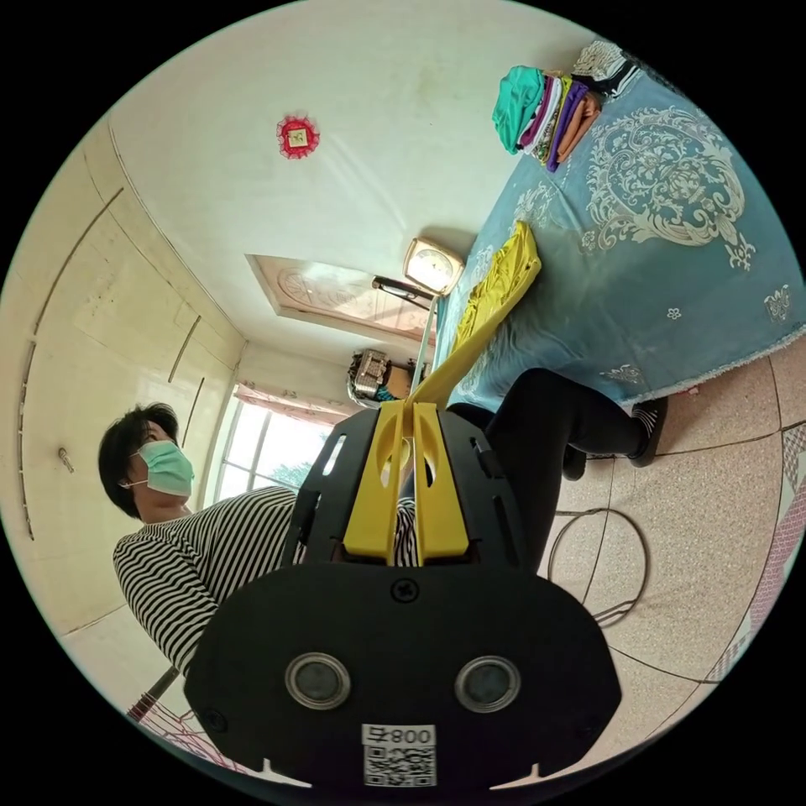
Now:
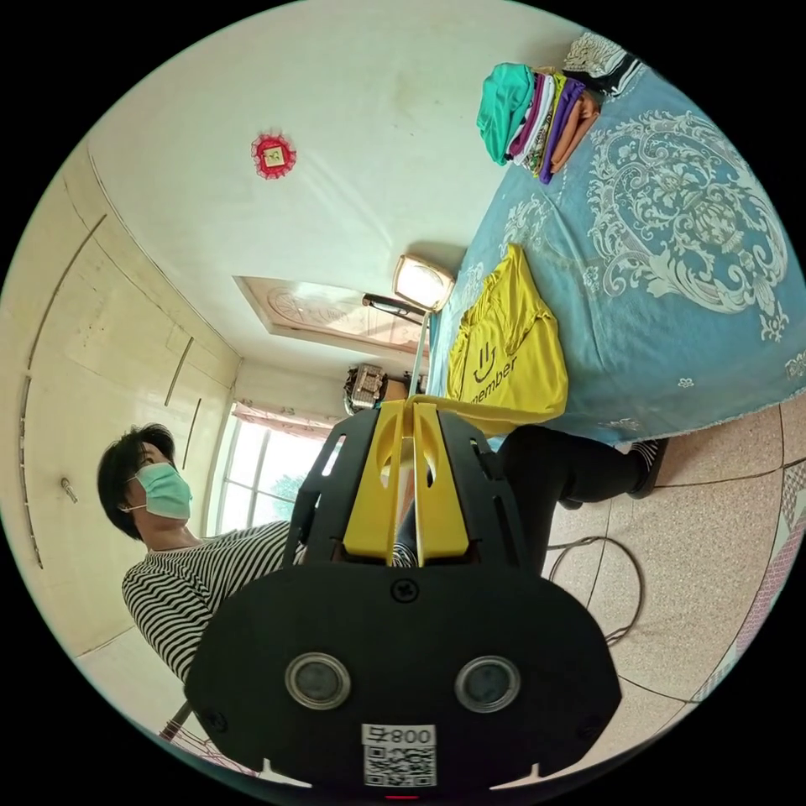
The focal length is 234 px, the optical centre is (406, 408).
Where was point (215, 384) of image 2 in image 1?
[219, 364]
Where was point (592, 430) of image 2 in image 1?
[595, 382]
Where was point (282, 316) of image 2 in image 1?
[290, 298]
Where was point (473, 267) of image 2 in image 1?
[482, 250]
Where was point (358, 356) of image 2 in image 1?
[364, 341]
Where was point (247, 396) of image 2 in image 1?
[249, 378]
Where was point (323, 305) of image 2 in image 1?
[333, 287]
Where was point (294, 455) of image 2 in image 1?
[294, 439]
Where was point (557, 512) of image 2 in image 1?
[559, 487]
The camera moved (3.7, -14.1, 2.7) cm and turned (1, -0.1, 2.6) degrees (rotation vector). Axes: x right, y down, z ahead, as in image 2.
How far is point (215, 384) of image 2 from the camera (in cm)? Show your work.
In image 1: (219, 364)
Lens distortion: too large to triangulate
Depth ≈ 329.7 cm
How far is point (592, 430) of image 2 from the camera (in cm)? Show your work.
In image 1: (595, 382)
Lens distortion: too large to triangulate
Depth ≈ 46.8 cm
